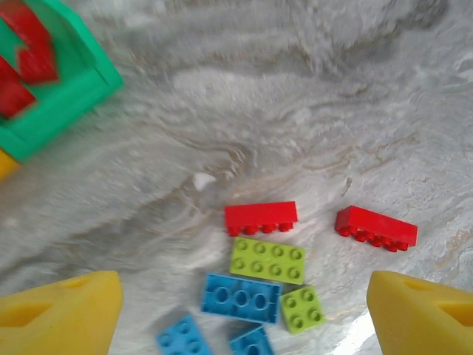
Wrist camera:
**how much do we shift the wrist sideways to center the fingers on the red lego at 261,217**
1.5cm right

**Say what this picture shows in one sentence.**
The picture shows a gripper's view of colorful toy bricks on a gray marbled surface, with part of a green container in the corner.

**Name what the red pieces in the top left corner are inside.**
The red pieces are in a green container.

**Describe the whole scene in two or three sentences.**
Several red, blue and lime green toy bricks lie scattered on a gray, marbled surface. A green container with red pieces in it is partly visible in the top left corner. Two blurry yellow gripper fingers show at the left and right edges near the bottom.

